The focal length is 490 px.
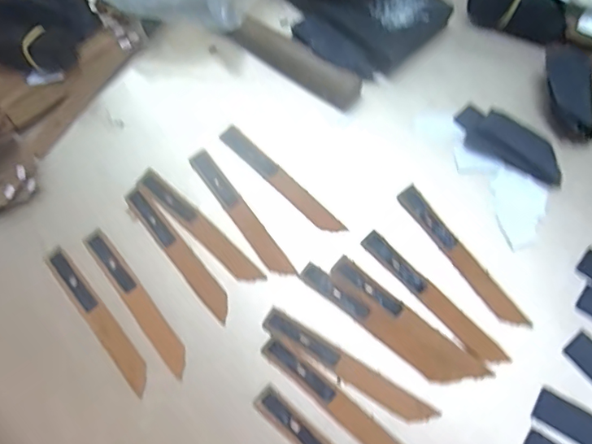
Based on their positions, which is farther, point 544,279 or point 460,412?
point 544,279

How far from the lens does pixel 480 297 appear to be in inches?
13.55

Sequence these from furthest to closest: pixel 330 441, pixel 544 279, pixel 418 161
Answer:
pixel 418 161, pixel 544 279, pixel 330 441

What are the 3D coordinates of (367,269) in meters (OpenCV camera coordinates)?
(0.051, 0.034, 0.350)

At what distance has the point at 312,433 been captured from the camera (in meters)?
0.315

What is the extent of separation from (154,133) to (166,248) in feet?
0.327

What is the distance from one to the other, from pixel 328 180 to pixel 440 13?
17.7cm

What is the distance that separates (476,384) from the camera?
0.321m

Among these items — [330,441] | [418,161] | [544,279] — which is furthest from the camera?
[418,161]

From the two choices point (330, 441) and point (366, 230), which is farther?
point (366, 230)

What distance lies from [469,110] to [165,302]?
0.279 metres

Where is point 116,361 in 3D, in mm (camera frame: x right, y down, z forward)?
(-123, 96, 337)

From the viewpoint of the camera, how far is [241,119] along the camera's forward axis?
401 millimetres

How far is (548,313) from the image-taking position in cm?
33.7

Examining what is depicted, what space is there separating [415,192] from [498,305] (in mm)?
99

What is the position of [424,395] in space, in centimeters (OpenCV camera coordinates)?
(8.4, 11.3, 32.1)

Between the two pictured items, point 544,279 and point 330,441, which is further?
point 544,279

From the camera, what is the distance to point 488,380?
32.1cm

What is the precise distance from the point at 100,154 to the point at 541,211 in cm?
34.5

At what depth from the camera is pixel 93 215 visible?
1.236 ft

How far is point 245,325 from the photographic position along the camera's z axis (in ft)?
1.127

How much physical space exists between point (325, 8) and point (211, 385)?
31.7cm

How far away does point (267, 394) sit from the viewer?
0.323 m
